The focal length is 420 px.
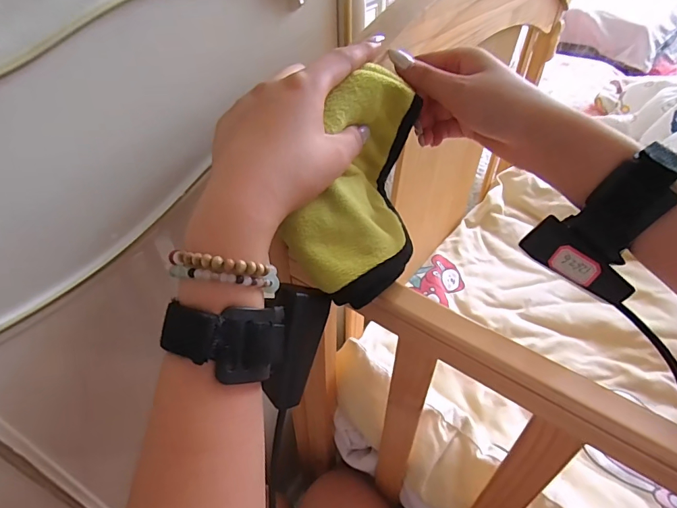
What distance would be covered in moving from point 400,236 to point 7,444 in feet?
0.875

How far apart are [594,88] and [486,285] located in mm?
748

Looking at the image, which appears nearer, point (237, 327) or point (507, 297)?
point (237, 327)

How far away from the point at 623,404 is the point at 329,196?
190 mm

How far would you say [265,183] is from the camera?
20.6cm

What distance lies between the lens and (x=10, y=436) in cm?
24.1

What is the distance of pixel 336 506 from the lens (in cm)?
43.4

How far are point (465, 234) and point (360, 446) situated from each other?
0.405 m

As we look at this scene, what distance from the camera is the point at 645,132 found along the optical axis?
32.09 inches

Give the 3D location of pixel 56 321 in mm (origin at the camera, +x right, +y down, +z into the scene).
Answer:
(-166, 39, 245)

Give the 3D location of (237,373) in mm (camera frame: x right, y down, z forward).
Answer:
(-48, 57, 197)

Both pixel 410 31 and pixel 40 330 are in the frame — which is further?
pixel 410 31

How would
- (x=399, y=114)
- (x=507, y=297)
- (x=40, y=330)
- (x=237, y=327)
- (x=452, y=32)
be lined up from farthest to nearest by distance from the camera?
(x=507, y=297)
(x=452, y=32)
(x=399, y=114)
(x=40, y=330)
(x=237, y=327)

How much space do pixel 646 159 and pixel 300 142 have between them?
19.2 cm

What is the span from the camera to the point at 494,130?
0.281 metres

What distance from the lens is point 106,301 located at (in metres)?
0.266

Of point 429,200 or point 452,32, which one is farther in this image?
point 429,200

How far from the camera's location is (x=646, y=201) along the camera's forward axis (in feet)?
0.782

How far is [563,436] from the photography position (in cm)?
23.8

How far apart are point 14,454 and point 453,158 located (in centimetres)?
53.1

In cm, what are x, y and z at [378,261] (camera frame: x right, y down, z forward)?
(2.4, 0.4, 24.9)

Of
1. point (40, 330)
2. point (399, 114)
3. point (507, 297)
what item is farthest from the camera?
point (507, 297)

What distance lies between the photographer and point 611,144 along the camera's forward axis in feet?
0.813
